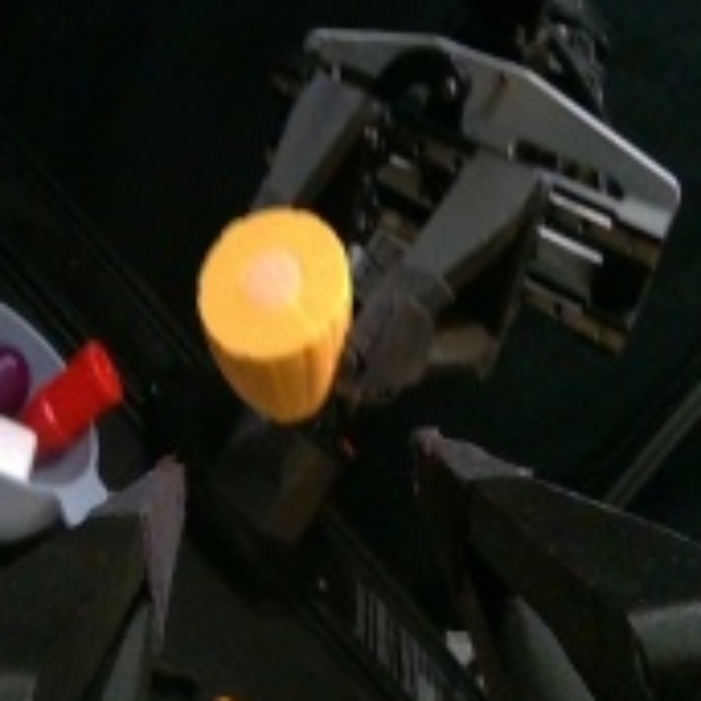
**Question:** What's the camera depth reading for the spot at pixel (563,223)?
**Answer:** Relative to the camera, the spot at pixel (563,223) sits at a depth of 8.8 inches.

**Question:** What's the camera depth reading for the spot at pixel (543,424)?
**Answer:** Relative to the camera, the spot at pixel (543,424) sits at a depth of 29.3 inches.

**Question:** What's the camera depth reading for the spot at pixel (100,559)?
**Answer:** Relative to the camera, the spot at pixel (100,559) sits at a depth of 3.7 inches.

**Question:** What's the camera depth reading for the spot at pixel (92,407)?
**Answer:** Relative to the camera, the spot at pixel (92,407) sits at a depth of 14.2 inches.

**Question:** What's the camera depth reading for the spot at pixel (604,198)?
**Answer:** Relative to the camera, the spot at pixel (604,198) sits at a depth of 8.6 inches.

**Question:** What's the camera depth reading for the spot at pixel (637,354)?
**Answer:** Relative to the camera, the spot at pixel (637,354) sits at a depth of 28.6 inches.

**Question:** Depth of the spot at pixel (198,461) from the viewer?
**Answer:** The estimated depth of the spot at pixel (198,461) from the camera is 20.7 inches.

